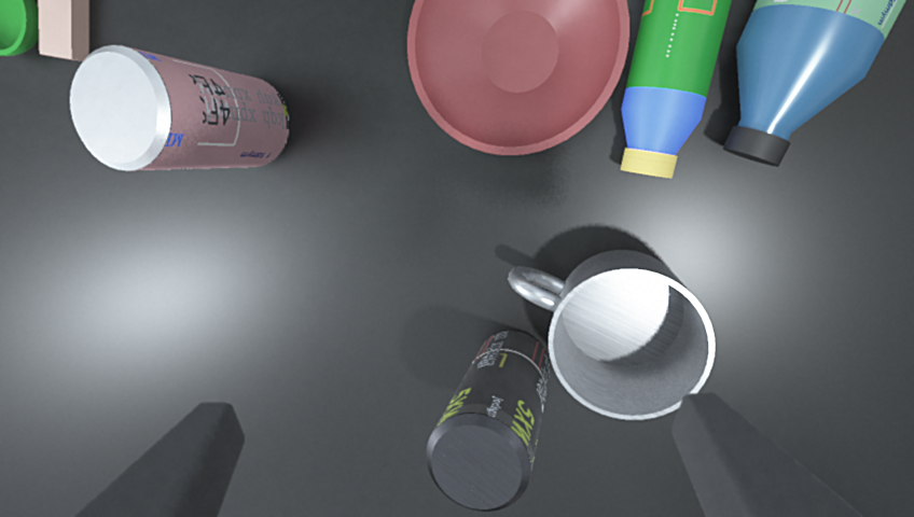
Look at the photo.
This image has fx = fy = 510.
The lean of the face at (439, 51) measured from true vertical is 49 deg.
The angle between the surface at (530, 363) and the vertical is 0 deg.
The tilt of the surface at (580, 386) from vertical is 1 deg.
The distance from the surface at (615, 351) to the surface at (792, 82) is 19.1 cm.
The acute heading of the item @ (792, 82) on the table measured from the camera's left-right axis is 70 deg.
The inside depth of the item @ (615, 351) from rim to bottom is 6.9 cm.
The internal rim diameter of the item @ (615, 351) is 8.2 cm.
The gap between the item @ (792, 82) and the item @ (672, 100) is 0.8 cm.
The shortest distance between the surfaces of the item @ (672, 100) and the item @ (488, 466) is 12.9 cm.
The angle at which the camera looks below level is 72 deg.
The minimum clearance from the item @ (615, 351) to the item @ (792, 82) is 7.4 cm.
